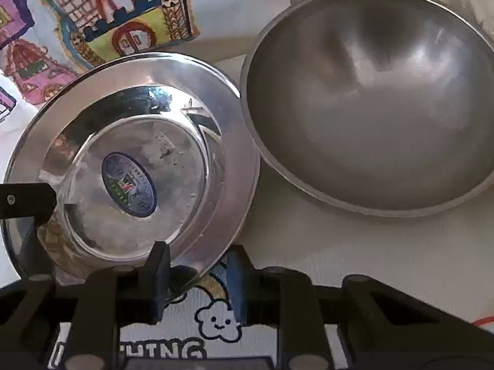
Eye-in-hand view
Distance from camera: which is greater, the blue oval sticker or the steel bowl?

The blue oval sticker is the more distant one.

Is the blue oval sticker's width bigger than 4.1 cm? Answer yes or no.

No

